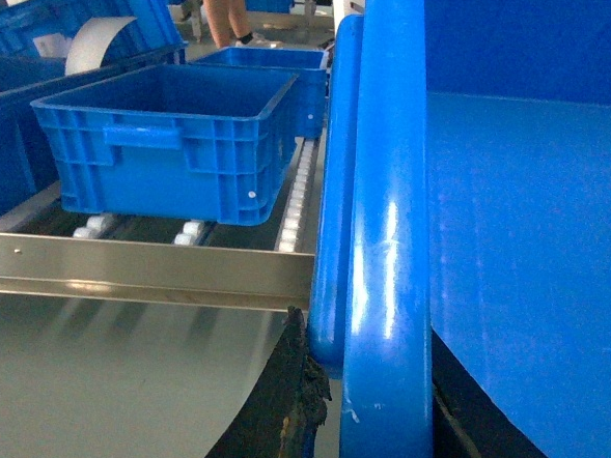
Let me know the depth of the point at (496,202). About 10.2 inches.
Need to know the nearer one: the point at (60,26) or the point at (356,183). The point at (356,183).
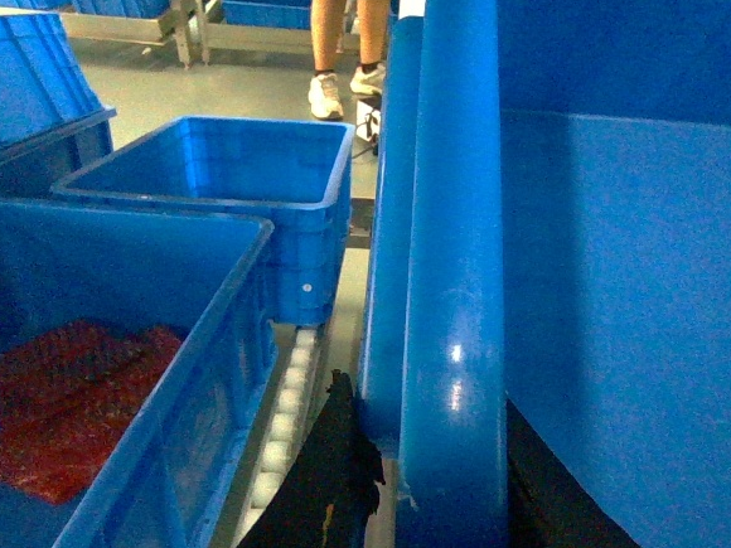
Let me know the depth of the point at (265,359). About 22.6 inches.
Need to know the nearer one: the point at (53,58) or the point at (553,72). The point at (553,72).
